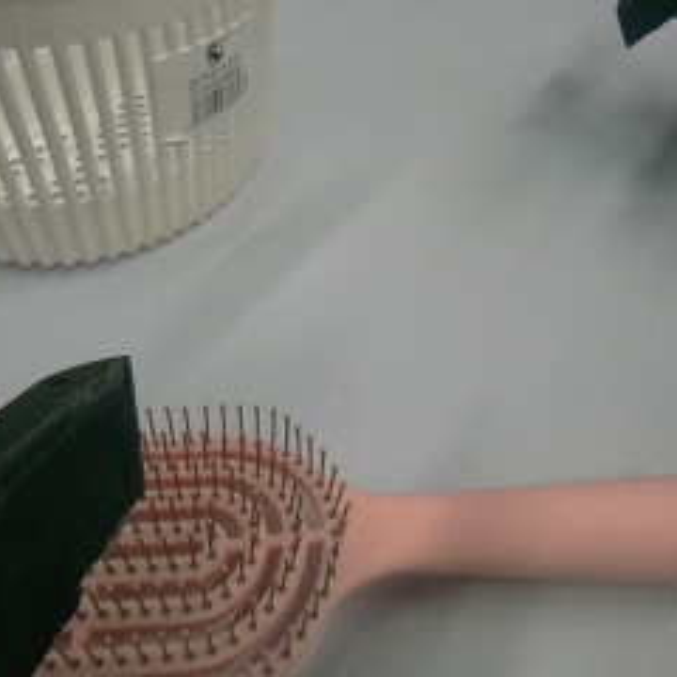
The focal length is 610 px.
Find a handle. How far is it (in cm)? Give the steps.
Location: (653, 531)
Edges: (544, 486), (544, 576)
Apparent span = 576 - 486 = 90 px
Actual span ~ 2.3 cm
Depth = focal length * actual span / apparent span = 610 * 2.3 / 90 = 15.6 cm
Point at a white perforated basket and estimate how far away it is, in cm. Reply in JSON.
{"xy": [55, 119], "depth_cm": 17.5}
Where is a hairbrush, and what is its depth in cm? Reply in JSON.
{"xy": [249, 543], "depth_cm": 15.4}
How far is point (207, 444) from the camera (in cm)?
17.4
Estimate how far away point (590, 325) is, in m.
0.246
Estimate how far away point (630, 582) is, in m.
0.178
